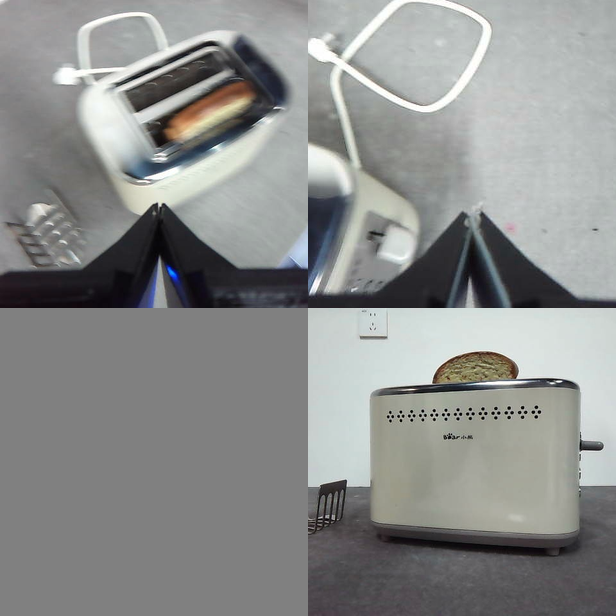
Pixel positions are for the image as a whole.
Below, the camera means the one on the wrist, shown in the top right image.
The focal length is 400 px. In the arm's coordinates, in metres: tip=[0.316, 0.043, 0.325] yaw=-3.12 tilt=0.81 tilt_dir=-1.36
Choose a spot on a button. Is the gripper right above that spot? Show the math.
Button: pixel (395, 243)
Spot straight below the gripper: (531, 290)
Gap right in the picture ≈ -0.093 m
Gap up in the picture ≈ 0.023 m
Picture right, in the arm's axes = (cos(yaw), sin(yaw)) = (cos(-3.12), sin(-3.12)) = (-1.000, -0.022)
Picture up, in the arm's axes = (-sin(yaw), cos(yaw)) = (0.022, -1.000)
Move = gap right × picture right + gap up × picture up = -0.093 × (-1.000, -0.022) + 0.023 × (0.022, -1.000) = (0.094, -0.021) m
Goal = tip + move = (0.316, 0.043) + (0.094, -0.021) = (0.410, 0.022) m
Distance to move = √(0.094² + (-0.021)²) = 0.096 m
Lined up (within 0.02 m)? 0.096 ≥ 0.02, so no
